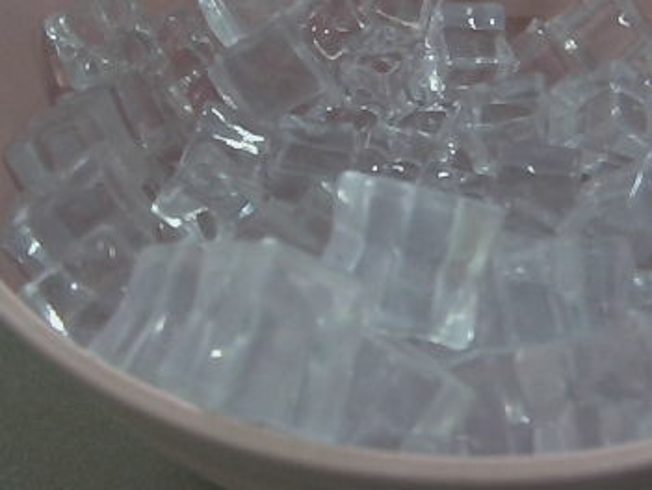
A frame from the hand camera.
* **camera depth of the spot at (522,249):** 5.7 inches
* **the spot at (526,411) observed depth:** 5.1 inches
* **viewer distance to the spot at (651,331):** 5.0 inches
* **closest to lens, the spot at (147,418) or the spot at (457,227):** the spot at (147,418)
* **the spot at (574,444) camera range:** 4.9 inches
* **the spot at (376,232) z-depth:** 5.3 inches
